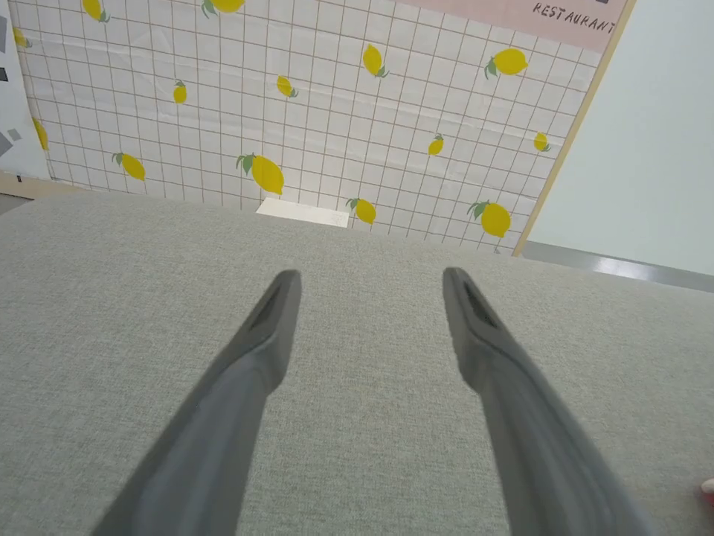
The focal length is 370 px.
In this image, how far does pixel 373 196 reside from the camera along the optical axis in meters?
0.91

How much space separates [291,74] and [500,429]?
2.743ft

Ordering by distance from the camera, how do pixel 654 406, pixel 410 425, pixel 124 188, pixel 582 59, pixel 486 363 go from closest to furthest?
pixel 486 363 → pixel 410 425 → pixel 654 406 → pixel 582 59 → pixel 124 188

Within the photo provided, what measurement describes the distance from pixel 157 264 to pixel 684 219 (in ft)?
4.61

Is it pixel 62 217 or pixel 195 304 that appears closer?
pixel 195 304

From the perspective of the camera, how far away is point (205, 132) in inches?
32.91

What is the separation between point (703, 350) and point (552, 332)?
0.16m

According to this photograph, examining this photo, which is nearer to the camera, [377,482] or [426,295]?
[377,482]

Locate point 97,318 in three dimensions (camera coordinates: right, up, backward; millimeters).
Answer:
(-178, -34, -248)

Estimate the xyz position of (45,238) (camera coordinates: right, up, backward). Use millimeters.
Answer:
(-279, 26, -319)

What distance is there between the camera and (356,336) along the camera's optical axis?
0.27 metres

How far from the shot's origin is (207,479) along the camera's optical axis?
0.06 m

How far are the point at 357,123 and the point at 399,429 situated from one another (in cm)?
72.8

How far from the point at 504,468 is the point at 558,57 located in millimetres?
890

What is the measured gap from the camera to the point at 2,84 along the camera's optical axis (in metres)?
0.78

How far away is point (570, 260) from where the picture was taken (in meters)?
1.17

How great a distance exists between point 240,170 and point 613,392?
0.85 m

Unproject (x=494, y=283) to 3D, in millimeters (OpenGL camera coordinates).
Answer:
(139, -15, -369)

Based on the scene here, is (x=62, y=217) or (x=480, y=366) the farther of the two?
(x=62, y=217)

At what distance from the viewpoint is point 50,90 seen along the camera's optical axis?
2.599 ft

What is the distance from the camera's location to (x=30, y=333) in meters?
0.23

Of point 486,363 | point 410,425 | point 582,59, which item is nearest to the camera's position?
point 486,363

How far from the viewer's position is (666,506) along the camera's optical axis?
20.2 cm
